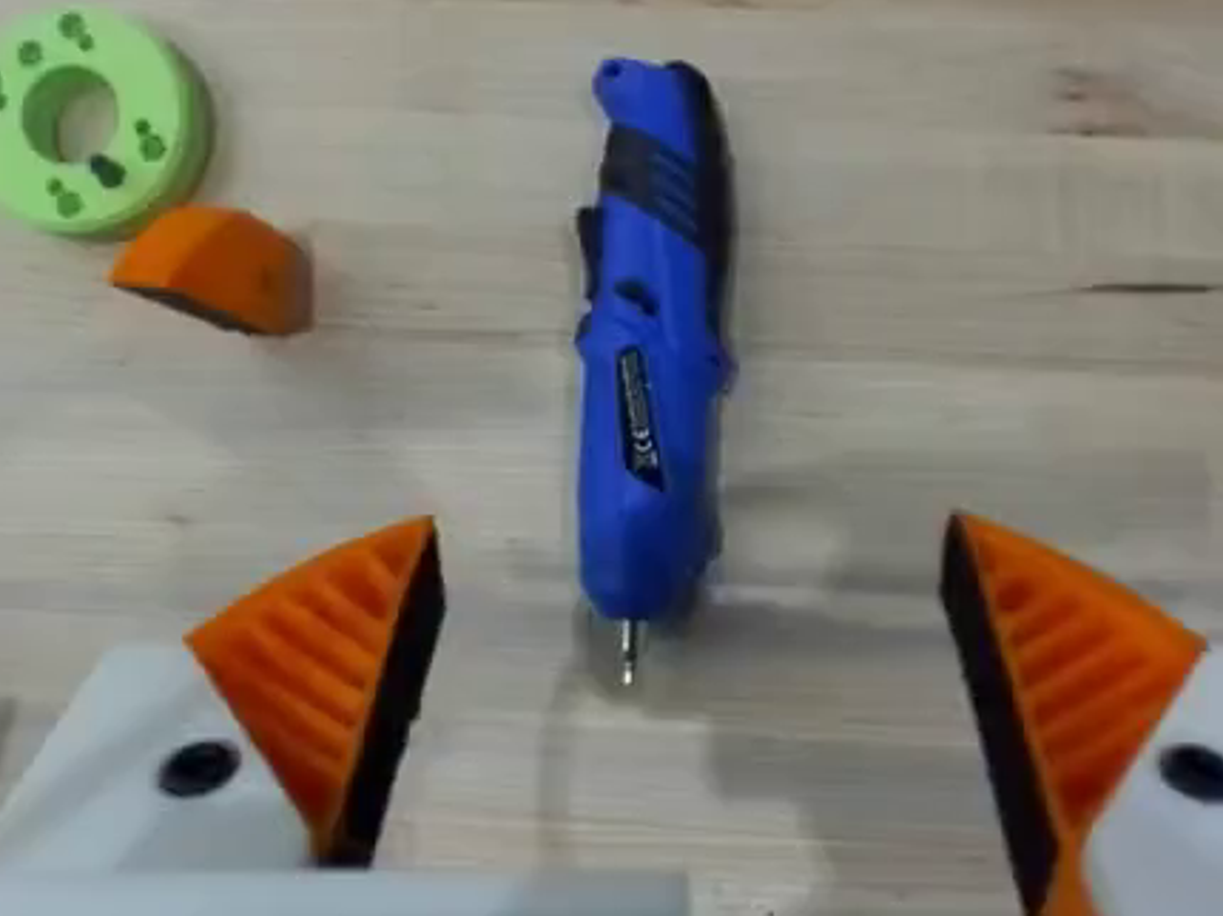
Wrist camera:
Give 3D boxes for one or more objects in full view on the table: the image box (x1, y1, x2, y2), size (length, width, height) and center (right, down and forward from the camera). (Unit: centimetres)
orange plastic piece: [111, 205, 310, 336]; [4.0, 2.9, 8.6]; [-13.4, -6.6, 37.9] cm
blue electric screwdriver: [577, 60, 734, 683]; [21.2, 5.3, 4.4]; [1.6, -3.4, 38.3] cm

